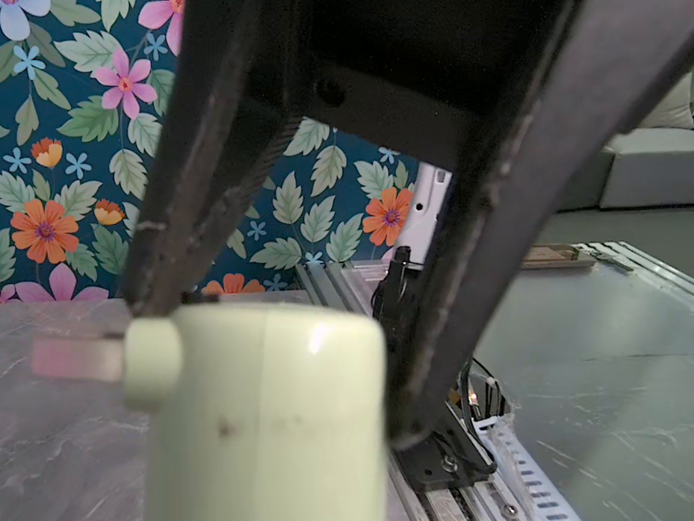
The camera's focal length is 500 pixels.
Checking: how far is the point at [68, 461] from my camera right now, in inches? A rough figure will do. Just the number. 16
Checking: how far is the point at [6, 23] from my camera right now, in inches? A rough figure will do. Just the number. 21
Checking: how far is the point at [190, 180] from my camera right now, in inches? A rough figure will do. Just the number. 3
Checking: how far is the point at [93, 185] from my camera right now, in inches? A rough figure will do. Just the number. 24
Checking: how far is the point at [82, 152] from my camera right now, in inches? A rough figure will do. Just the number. 24
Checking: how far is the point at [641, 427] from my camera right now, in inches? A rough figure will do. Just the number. 22
